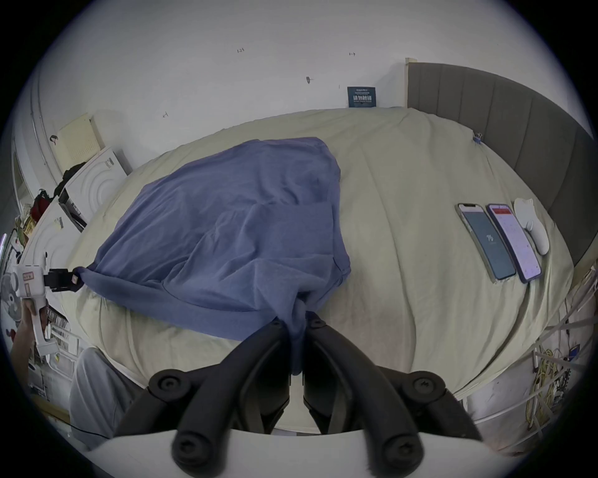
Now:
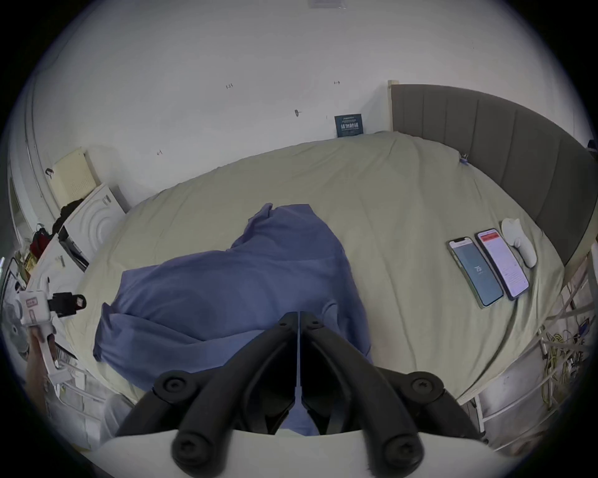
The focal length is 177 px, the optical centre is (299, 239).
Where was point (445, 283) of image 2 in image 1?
[454, 244]
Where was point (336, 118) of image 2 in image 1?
[349, 88]
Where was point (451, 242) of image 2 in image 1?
[461, 205]
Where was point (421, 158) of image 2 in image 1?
[432, 130]
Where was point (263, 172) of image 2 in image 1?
[267, 130]
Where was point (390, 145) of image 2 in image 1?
[401, 117]
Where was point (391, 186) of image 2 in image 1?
[398, 147]
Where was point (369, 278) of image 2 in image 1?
[366, 225]
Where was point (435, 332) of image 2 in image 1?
[442, 296]
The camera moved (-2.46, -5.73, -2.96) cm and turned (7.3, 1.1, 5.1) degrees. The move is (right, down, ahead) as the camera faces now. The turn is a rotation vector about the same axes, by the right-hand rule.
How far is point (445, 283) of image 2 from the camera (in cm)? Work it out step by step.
In image 1: (454, 244)
Lens distortion: too large to triangulate
Depth by eye ~ 20.8 cm
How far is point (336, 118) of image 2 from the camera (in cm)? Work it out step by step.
In image 1: (349, 88)
Lens distortion: too large to triangulate
Depth by eye ~ 89.7 cm
